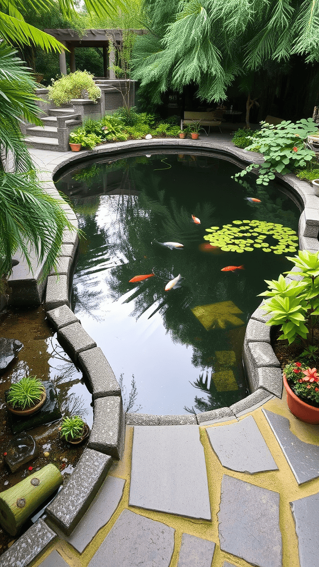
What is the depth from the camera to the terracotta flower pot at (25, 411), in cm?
235.9
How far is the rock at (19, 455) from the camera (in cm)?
220.3
